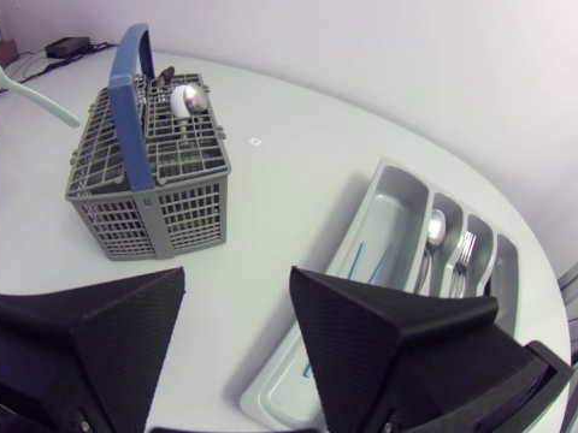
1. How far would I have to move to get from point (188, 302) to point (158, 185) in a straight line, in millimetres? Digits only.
132
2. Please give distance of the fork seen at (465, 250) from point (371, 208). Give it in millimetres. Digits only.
164
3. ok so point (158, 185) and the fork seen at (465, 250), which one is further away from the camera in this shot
fork seen at (465, 250)
